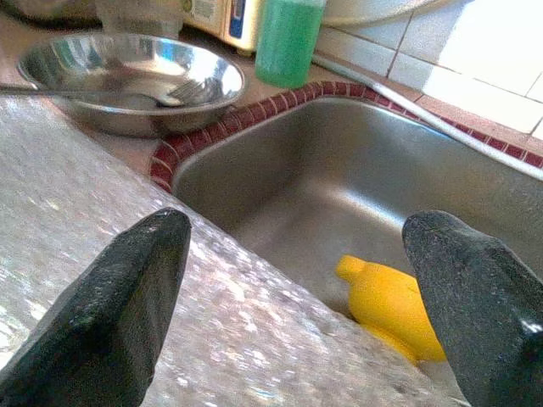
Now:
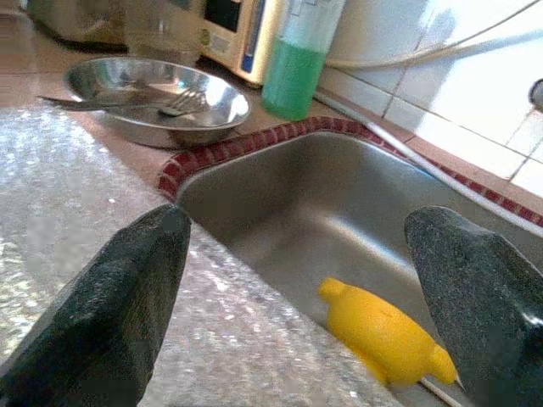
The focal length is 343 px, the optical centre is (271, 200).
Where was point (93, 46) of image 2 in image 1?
[63, 23]
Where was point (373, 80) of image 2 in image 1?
[374, 37]
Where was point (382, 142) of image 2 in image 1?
[390, 103]
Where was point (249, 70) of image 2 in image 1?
[238, 36]
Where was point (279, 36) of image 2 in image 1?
out of view
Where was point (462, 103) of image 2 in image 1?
[475, 52]
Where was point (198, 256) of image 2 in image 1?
[204, 255]
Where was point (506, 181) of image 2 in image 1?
[527, 135]
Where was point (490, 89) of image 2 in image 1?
[507, 33]
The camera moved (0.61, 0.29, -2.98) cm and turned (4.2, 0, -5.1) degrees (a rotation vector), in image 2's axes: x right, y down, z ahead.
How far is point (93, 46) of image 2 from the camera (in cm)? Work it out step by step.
In image 1: (63, 23)
Lens distortion: small
With the camera's turn undone = (63, 23) rotated by (-4.2, 0, 5.1) degrees = (85, 37)
Shift in y = 37 − 46 = -9 px, too small to triangulate
Estimated depth ≈ 42.3 cm
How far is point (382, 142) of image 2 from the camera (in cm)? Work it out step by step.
In image 1: (390, 103)
Lens distortion: small
With the camera's turn undone = (390, 103) rotated by (-4.2, 0, 5.1) degrees = (395, 140)
Shift in x = 395 − 382 = 13 px
Pixels from centre = 395 − 271 = 124 px
Depth = (focal length × move right − pixels from centre × move ahead) ÷ shift = (343 × 0.61 − 124 × (-2.98)) ÷ 13 = (209.23 − (-369.52)) ÷ 13 = 578.75 ÷ 13 = 44.5 cm
